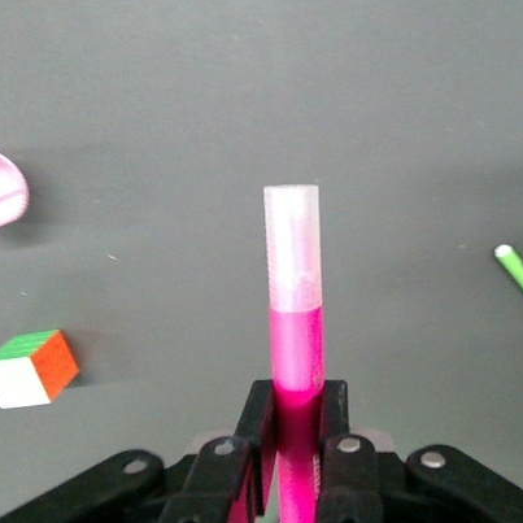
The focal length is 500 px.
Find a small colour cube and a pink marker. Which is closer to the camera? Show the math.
Small colour cube: at (33, 366), depth ≈ 53.4 cm
Pink marker: at (292, 206), depth ≈ 14.4 cm
Compare the depths: 14.4 < 53.4
Closer: pink marker
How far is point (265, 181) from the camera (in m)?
0.499
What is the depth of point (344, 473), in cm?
10.7
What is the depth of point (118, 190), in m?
0.516
